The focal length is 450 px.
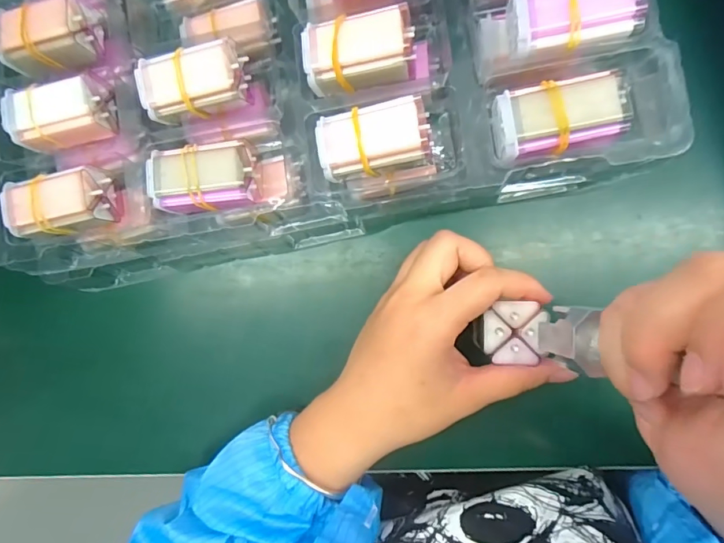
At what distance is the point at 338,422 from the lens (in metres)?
0.256

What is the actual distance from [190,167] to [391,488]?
243 mm

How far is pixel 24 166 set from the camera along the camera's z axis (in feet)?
0.953

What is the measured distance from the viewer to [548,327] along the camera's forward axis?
235mm

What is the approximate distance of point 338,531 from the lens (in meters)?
0.213

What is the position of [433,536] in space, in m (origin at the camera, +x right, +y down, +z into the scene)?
(0.035, 0.133, 0.227)

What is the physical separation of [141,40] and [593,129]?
28.0cm

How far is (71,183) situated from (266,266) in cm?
13.0

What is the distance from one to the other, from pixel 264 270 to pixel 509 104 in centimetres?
18.7

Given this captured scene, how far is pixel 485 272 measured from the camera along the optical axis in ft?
0.779

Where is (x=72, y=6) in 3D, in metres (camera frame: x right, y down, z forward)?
(-0.176, -0.161, 0.264)

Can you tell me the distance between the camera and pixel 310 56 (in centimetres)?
24.5

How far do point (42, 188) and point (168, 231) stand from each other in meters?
0.074

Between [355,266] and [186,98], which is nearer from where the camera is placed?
[186,98]

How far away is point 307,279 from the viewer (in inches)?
12.25

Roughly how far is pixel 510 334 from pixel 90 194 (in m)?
0.254

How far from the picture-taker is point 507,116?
23.2 cm

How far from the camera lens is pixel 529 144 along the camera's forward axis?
9.19 inches

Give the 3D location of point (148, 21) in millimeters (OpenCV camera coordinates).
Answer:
(-141, -165, 289)

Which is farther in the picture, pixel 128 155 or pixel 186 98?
pixel 128 155
